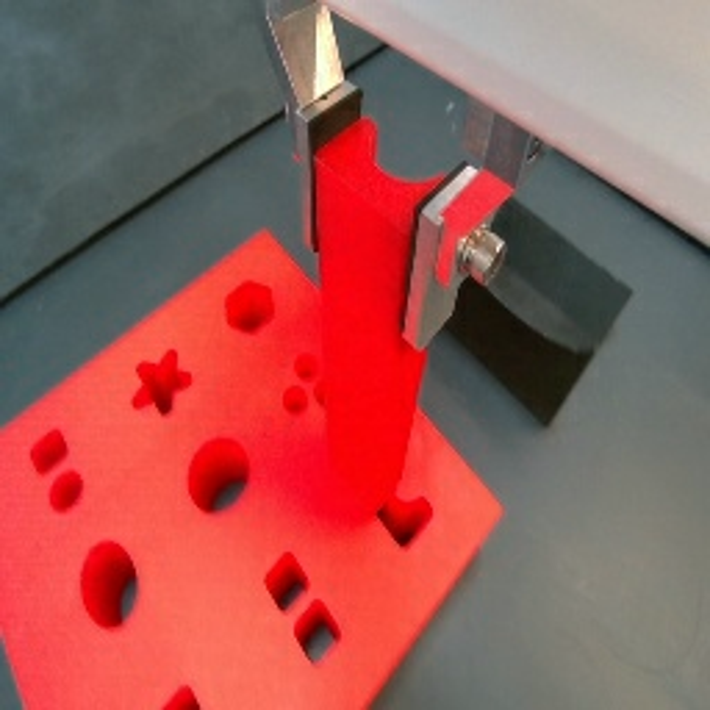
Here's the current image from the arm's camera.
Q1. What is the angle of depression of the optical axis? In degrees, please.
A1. 55

